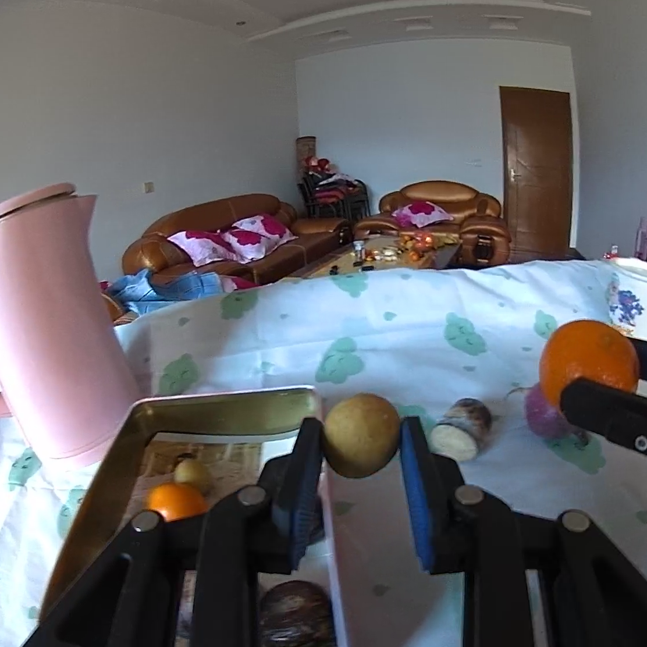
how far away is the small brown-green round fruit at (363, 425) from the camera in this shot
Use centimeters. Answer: 10.9 cm.
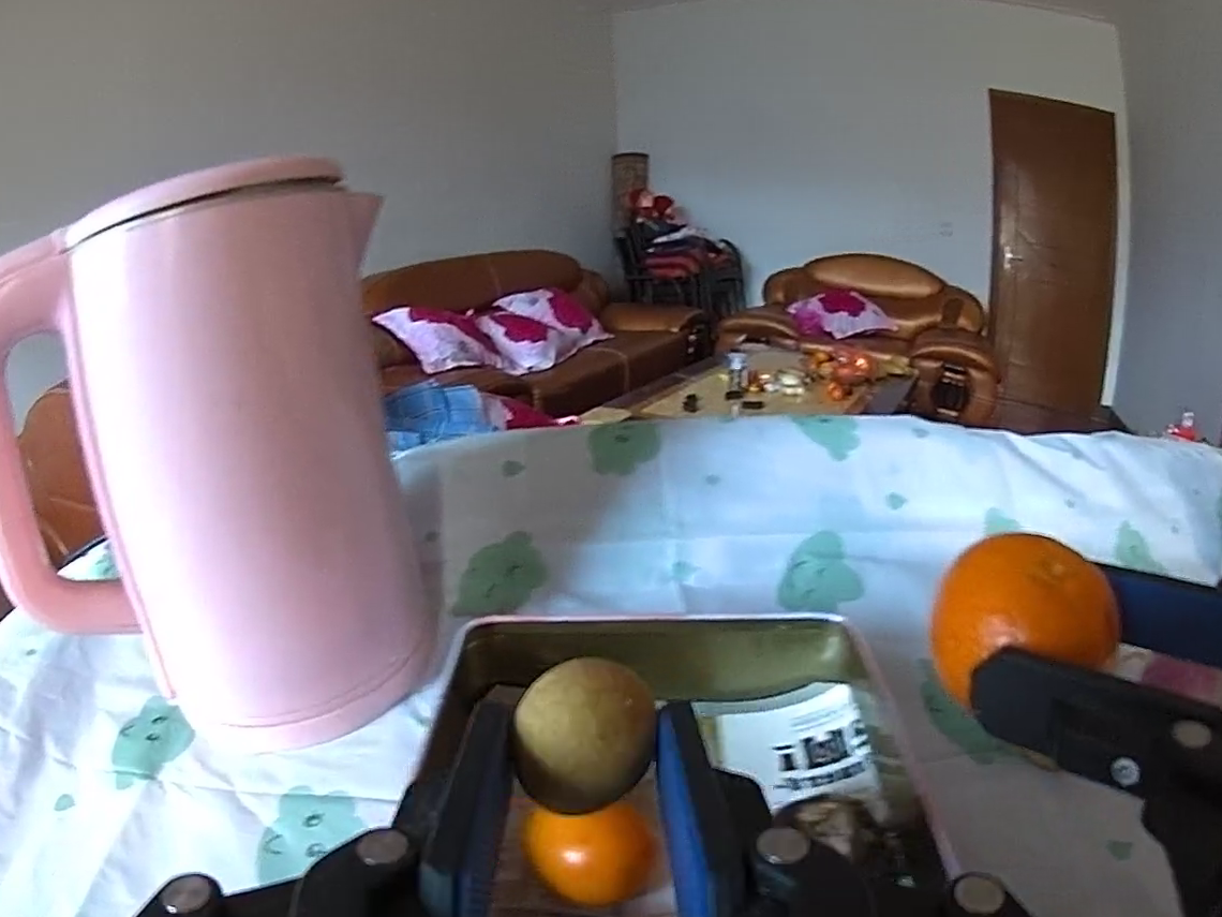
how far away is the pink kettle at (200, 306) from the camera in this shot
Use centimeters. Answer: 18.2 cm.
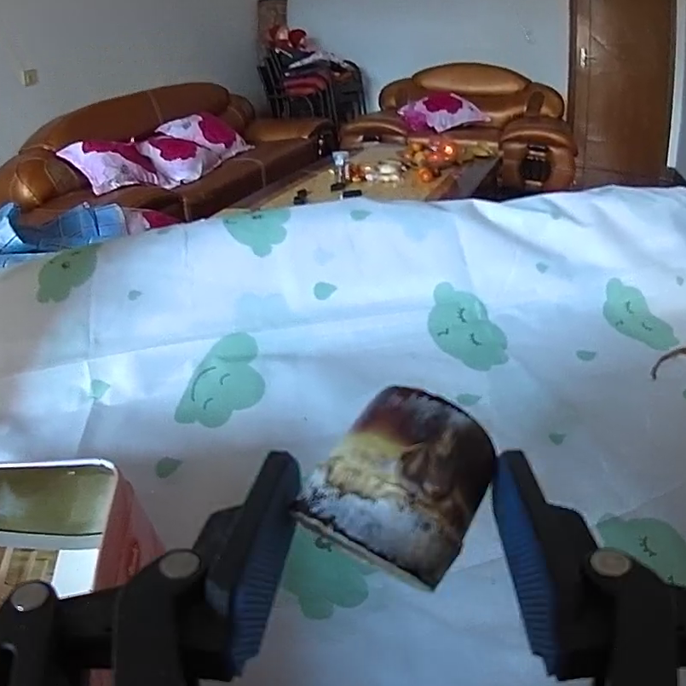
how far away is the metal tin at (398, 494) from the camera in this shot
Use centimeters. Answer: 9.4 cm.
